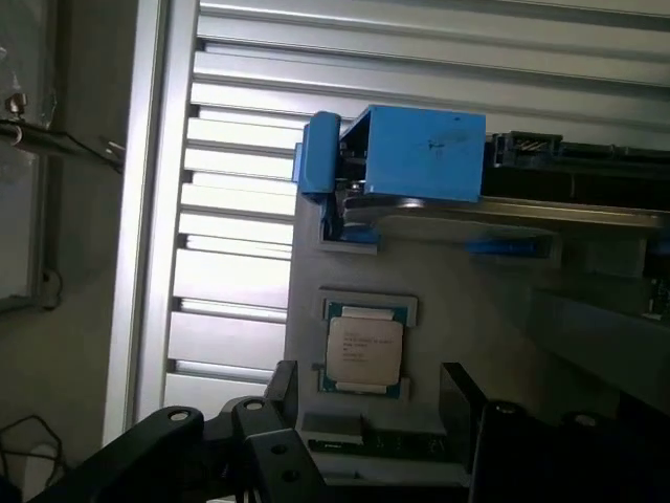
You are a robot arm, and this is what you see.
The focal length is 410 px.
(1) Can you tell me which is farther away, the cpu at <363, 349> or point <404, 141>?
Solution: The cpu at <363, 349>
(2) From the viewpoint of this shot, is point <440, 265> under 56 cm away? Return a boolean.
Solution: True
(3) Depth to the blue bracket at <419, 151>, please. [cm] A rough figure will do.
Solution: 9 cm
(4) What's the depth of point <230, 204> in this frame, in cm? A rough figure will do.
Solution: 25 cm
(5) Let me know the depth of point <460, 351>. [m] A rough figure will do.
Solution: 0.25 m
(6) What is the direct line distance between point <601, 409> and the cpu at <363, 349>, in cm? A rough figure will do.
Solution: 15 cm
